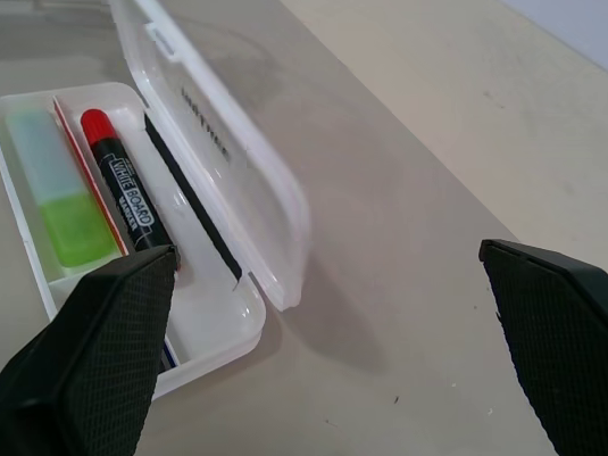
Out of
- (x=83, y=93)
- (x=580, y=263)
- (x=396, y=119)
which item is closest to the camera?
(x=580, y=263)

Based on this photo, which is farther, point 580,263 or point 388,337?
point 388,337

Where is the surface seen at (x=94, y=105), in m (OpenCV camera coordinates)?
(-0.140, -0.082, 0.295)

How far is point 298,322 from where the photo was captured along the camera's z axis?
0.24 metres

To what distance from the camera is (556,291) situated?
2.95 inches

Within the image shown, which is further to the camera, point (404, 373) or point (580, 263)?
point (404, 373)

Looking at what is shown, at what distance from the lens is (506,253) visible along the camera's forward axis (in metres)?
0.09

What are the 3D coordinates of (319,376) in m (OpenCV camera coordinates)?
(0.008, 0.074, 0.222)

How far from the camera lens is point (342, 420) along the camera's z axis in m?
0.21

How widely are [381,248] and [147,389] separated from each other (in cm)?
21.9

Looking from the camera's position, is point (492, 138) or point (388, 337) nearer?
point (388, 337)

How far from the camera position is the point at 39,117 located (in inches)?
10.66

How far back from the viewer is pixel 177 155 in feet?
0.90

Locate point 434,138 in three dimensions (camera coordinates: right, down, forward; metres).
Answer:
(0.114, -0.079, 0.393)

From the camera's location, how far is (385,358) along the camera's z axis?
23.6cm

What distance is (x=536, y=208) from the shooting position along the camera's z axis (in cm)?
36.3

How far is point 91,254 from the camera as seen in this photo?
0.22 meters

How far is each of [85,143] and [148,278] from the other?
22.8 cm

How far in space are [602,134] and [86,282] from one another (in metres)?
0.55

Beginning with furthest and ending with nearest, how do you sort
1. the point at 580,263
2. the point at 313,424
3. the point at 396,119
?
the point at 396,119, the point at 313,424, the point at 580,263

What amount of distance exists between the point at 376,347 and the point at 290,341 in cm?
4.7

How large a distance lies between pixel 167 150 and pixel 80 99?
0.244ft

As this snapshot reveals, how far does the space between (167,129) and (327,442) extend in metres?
0.20
